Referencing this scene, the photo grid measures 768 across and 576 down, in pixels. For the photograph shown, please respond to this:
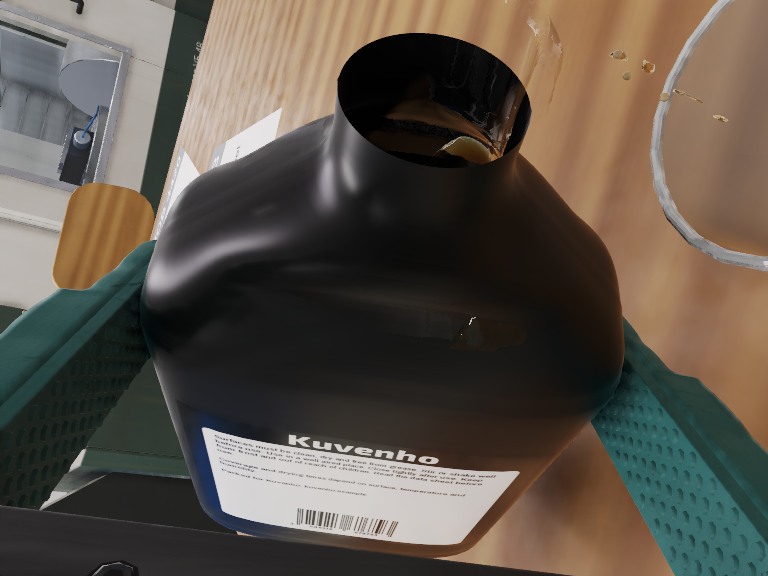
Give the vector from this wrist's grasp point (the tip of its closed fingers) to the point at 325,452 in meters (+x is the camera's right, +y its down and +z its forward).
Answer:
(-0.014, 0.037, -0.021)

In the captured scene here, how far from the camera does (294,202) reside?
13.4 cm

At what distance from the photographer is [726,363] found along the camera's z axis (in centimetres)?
23.0

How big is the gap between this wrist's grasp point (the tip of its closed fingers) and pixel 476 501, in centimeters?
6.5

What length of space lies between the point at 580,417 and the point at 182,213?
10.4 centimetres

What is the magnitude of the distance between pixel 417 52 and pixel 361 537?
182 millimetres

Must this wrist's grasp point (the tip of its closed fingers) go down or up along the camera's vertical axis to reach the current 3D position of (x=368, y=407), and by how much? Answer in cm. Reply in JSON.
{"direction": "down", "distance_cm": 2.1}

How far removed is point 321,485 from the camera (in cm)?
21.1

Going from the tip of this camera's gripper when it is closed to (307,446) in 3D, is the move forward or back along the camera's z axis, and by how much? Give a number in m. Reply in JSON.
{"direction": "back", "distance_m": 0.023}

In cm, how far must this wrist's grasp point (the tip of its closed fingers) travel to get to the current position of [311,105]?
50.4

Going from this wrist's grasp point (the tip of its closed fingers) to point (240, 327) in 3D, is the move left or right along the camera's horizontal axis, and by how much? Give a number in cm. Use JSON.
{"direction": "left", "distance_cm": 2.9}

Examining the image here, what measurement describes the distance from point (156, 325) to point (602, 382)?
0.100 metres

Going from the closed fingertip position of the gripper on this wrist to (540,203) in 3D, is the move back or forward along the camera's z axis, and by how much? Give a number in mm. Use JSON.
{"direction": "back", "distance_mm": 64}

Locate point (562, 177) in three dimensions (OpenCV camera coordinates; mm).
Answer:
(82, -51, 323)

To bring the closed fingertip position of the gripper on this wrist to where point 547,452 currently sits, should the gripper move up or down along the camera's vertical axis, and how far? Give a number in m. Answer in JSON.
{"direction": "down", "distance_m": 0.036}

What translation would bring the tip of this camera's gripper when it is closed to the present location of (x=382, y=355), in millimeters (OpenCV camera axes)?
(1, 8, -60)

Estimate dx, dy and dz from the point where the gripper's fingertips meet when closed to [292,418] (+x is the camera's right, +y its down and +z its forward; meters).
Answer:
(-0.021, 0.025, -0.037)

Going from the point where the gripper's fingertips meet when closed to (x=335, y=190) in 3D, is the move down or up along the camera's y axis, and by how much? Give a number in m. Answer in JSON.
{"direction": "up", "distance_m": 0.024}

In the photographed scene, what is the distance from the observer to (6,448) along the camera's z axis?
0.107 metres

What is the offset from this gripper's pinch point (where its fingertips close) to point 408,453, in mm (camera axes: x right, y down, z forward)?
(8, 36, -26)
